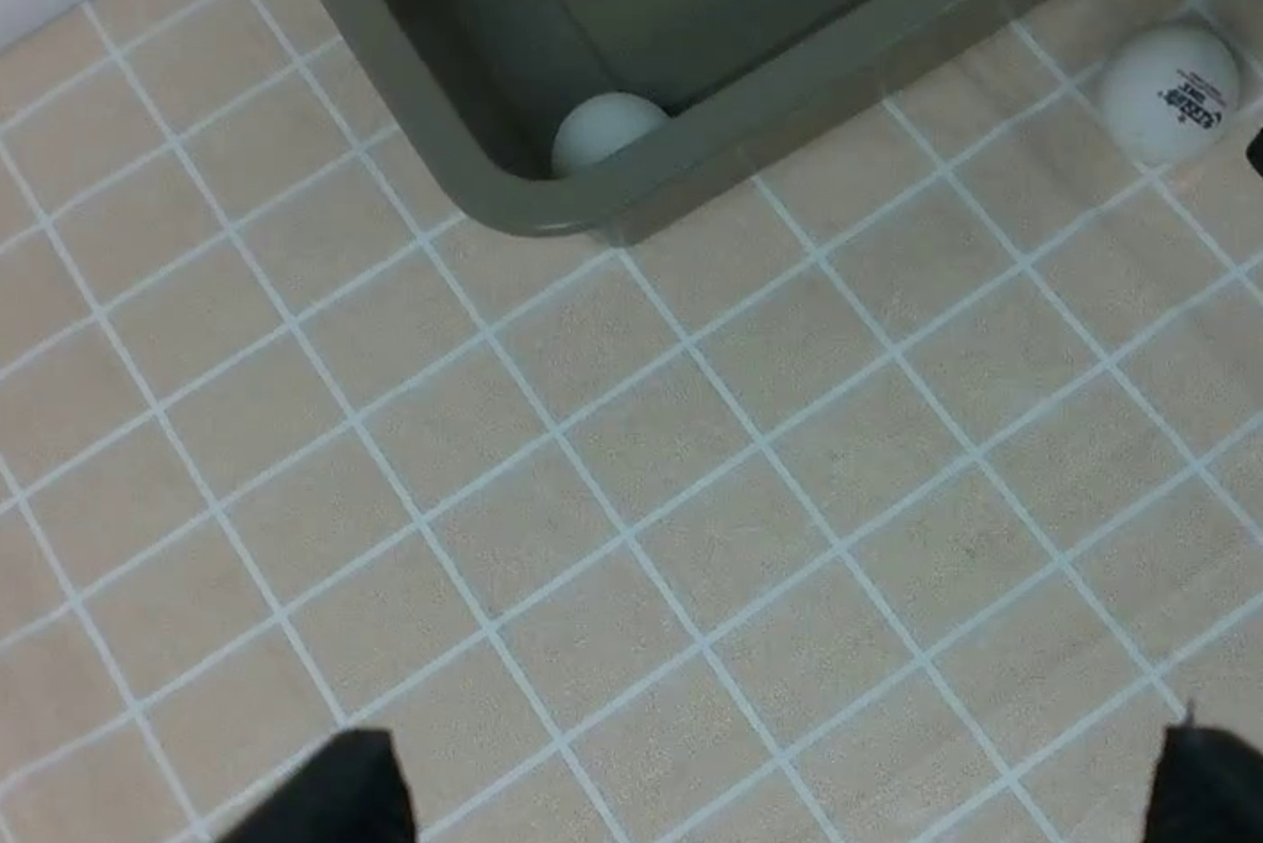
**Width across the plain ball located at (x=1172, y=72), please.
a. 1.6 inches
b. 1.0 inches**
a.

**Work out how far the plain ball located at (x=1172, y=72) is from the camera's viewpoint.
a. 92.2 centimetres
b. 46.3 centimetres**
b.

